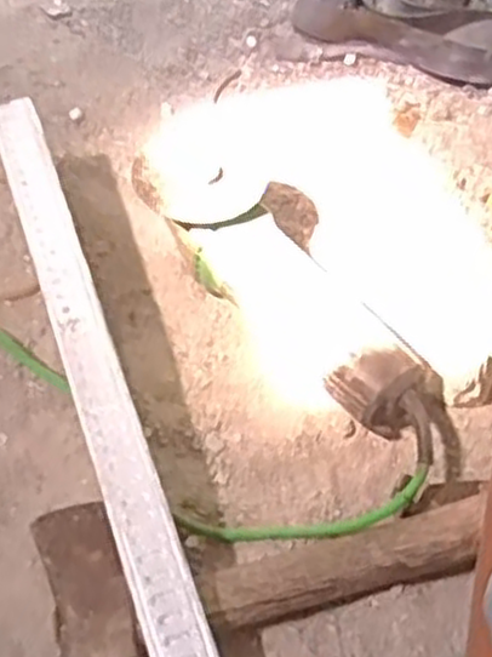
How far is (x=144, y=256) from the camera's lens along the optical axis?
0.708m

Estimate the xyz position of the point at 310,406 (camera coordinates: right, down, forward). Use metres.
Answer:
(0.045, 0.055, 0.631)

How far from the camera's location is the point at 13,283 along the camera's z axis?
0.671m

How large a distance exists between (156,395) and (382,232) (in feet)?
0.766

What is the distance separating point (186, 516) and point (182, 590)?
79 mm

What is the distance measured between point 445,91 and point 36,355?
468 mm

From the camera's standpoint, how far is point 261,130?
795 mm

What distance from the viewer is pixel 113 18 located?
2.881ft

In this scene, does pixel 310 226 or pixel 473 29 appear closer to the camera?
pixel 310 226

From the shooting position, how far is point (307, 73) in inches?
33.62

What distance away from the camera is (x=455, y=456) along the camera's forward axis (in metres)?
0.616

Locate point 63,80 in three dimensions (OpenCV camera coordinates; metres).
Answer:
(-0.173, -0.235, 0.821)

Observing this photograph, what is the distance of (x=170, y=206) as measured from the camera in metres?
0.639

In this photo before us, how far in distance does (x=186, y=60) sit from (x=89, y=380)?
1.342ft

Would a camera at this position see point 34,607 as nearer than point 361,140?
Yes

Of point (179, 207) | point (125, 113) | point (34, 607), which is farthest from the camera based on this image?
point (125, 113)

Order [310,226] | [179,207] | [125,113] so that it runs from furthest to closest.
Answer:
1. [125,113]
2. [310,226]
3. [179,207]

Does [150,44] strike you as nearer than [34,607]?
No

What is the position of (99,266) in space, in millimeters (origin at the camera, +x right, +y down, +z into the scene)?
(-116, -50, 693)

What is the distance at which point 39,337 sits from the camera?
65.3cm

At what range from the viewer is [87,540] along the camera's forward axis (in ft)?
1.803

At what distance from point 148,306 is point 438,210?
256mm

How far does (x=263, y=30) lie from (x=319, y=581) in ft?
1.891
